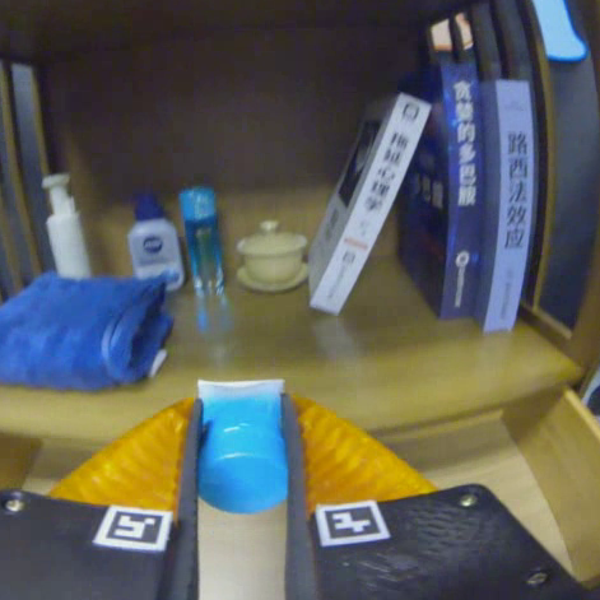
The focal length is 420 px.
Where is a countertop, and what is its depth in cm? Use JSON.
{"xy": [387, 358], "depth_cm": 31.8}
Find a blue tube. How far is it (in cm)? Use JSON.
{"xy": [241, 454], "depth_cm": 11.5}
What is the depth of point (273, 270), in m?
0.461
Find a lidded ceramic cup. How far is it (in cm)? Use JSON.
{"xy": [271, 255], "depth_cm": 45.0}
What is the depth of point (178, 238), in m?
0.499
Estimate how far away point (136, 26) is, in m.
0.393
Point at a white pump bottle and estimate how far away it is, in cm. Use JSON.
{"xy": [65, 227], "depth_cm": 45.7}
